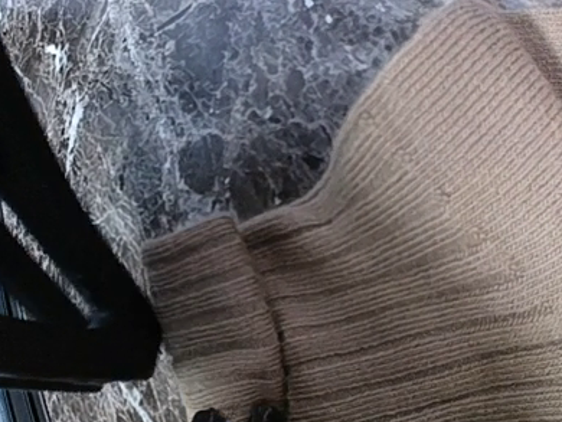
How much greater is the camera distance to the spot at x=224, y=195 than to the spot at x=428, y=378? 4.5 cm
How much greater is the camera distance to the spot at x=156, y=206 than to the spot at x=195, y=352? 4.0 cm
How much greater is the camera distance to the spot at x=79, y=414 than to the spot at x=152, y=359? 5.4 cm
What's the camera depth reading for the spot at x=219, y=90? 12.2 cm
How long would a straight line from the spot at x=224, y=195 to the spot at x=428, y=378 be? 6.6 cm
